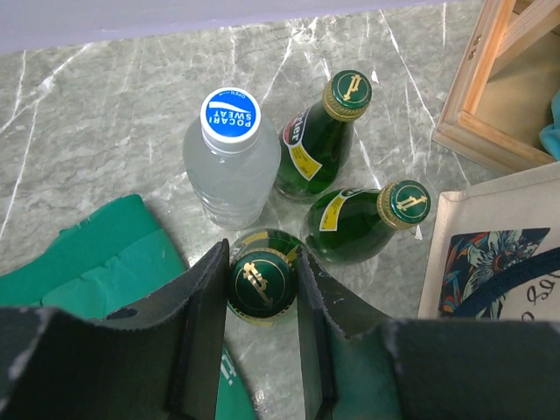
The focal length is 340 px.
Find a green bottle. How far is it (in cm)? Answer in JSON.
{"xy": [316, 140], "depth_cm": 24.5}
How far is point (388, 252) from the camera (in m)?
0.381
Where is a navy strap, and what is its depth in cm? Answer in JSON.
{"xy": [545, 262], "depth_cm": 19.2}
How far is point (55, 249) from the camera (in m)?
0.302
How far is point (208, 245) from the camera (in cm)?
35.8
